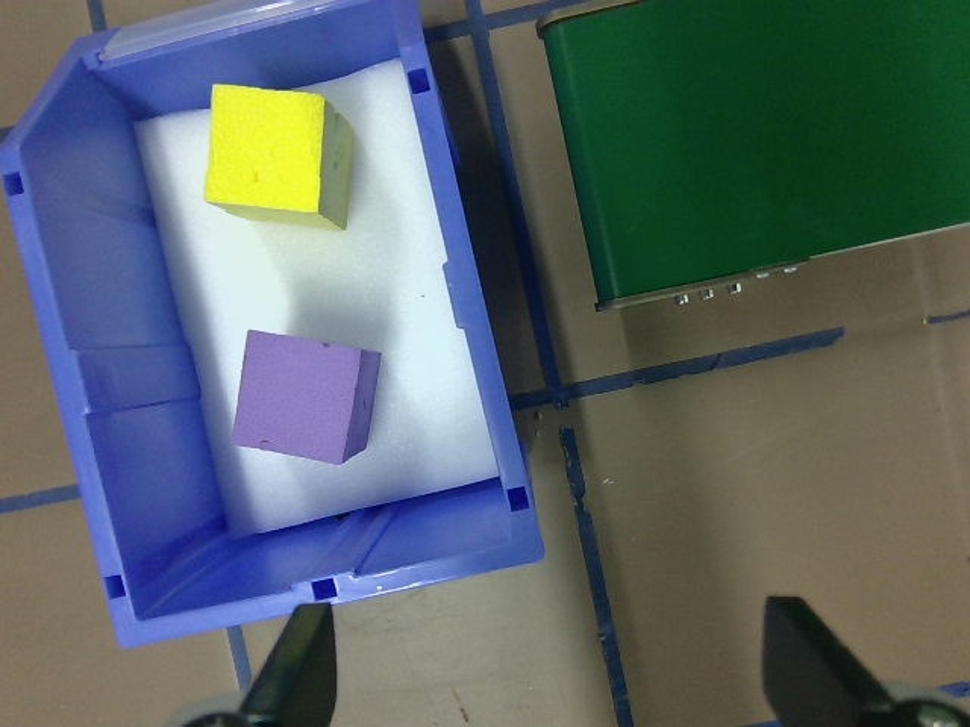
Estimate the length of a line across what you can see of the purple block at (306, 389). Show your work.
Real span ≈ 5.9 cm
Endpoints: (295, 456), (315, 341)
Span in the image = sqrt((315 - 295)^2 + (456 - 341)^2) = 117 px
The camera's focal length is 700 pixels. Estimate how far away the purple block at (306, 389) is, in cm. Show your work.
Depth = focal length * real span / span in the image = 700 * 5.9 / 117 = 35.3 cm
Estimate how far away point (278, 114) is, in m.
0.350
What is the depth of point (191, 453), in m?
0.390
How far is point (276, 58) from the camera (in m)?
0.395
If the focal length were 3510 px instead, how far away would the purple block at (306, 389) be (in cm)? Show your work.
Depth = focal length * real span / span in the image = 3510 * 5.9 / 117 = 177.0 cm
